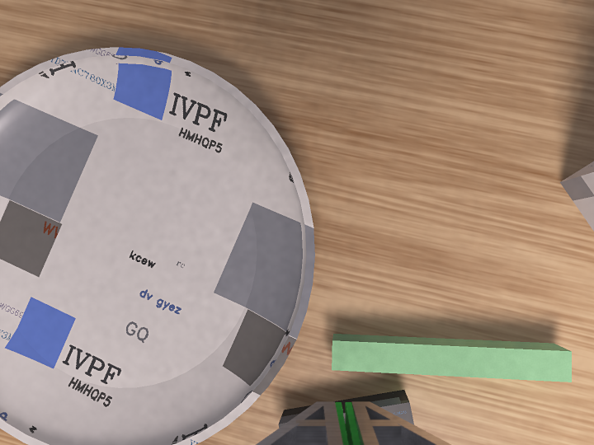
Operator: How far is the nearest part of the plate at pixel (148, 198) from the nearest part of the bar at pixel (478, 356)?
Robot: 18 millimetres
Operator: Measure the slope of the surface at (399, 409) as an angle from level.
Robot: 1°
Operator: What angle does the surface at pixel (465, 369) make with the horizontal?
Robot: 0°
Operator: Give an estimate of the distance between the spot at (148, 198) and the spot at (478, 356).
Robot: 205 millimetres
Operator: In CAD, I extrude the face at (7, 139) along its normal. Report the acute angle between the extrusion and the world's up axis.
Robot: 28°
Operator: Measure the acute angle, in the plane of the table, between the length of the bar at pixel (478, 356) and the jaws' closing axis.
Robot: 2°
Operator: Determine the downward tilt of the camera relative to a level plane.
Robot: 84°
